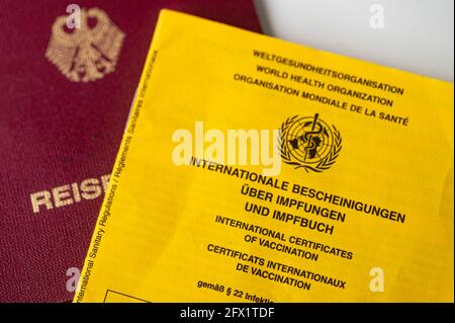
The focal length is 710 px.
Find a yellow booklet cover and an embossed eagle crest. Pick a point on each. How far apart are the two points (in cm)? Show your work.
Yellow booklet cover: pixel (274, 177), depth ≈ 19.0 cm
Embossed eagle crest: pixel (85, 47), depth ≈ 19.4 cm
Offset in the image plane ≈ 6.3 cm
Depth offset = 19.4 - 19.0 = 0.4 cm
Straight-line distance = √(offset in the image plane² + depth offset²) = √(6.3² + 0.4²) = 6.3 cm
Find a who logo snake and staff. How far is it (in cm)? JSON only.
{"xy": [309, 143], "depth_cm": 19.1}
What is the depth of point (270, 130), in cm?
19.2
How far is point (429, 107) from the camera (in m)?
0.193
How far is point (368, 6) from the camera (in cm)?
19.9
